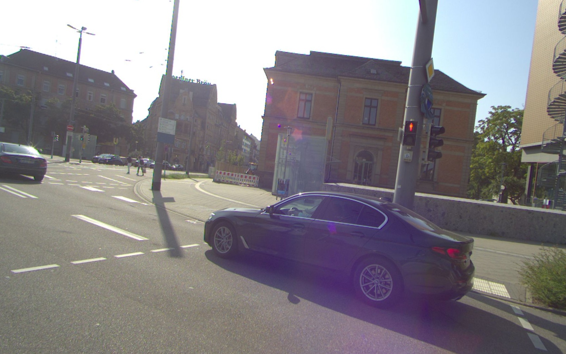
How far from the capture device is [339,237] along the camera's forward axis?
498 cm

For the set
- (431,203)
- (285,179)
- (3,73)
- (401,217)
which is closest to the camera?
(401,217)

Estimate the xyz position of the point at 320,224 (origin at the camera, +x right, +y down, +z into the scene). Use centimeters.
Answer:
(58, 70, 518)

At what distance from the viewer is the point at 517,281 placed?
693cm

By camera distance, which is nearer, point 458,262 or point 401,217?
point 458,262

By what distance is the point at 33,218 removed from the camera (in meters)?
7.81

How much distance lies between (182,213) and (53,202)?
3.69 meters

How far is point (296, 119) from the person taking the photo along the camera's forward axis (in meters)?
32.4

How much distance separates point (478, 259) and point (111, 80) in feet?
298

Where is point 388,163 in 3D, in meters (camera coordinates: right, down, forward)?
(9.83, -1.18, 30.86)

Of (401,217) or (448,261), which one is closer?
(448,261)

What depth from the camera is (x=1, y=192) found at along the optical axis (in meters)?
10.9

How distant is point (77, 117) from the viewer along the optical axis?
71.2 m

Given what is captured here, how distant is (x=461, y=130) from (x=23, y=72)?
7901cm

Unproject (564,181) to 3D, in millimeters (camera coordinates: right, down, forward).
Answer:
(24607, 394, 28227)

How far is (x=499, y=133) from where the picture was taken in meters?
56.6

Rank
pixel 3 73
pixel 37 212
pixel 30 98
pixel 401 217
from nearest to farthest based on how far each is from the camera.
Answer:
pixel 401 217 → pixel 37 212 → pixel 30 98 → pixel 3 73

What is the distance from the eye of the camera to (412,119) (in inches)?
289

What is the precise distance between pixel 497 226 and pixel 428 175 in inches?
880

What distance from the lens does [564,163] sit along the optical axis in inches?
1167

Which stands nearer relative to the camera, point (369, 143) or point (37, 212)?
point (37, 212)

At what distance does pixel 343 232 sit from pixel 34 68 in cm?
8567

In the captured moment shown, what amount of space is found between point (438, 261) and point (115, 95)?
8792 cm
